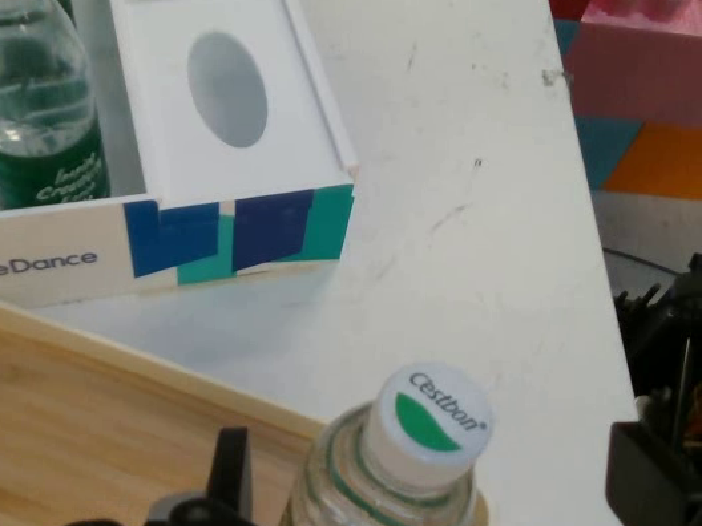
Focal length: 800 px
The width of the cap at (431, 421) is 3.1 cm.
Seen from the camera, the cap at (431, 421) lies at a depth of 21.8 cm.
